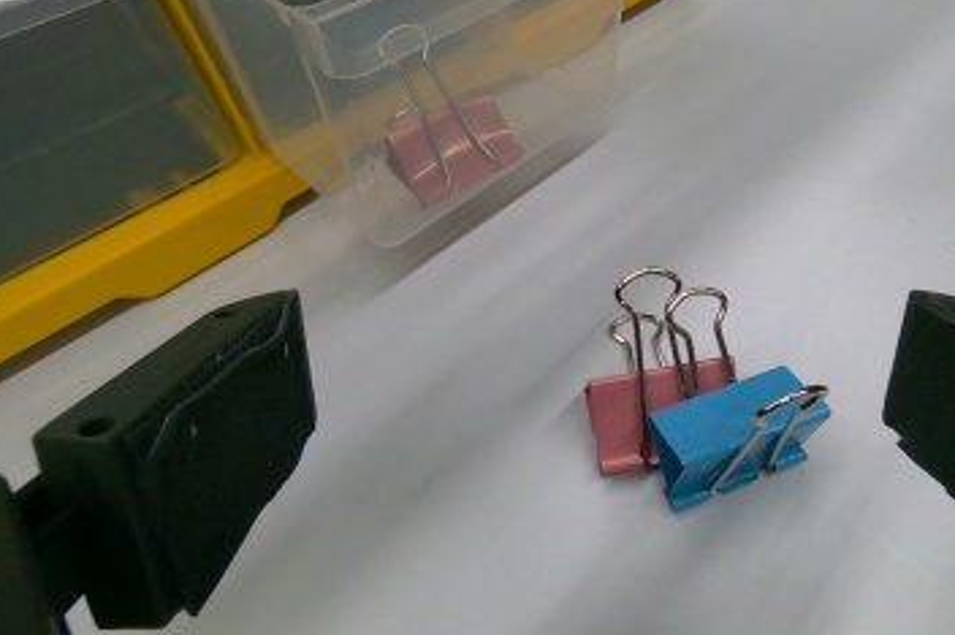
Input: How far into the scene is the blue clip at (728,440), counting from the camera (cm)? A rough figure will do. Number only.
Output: 15
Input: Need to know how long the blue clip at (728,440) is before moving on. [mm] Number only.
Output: 43
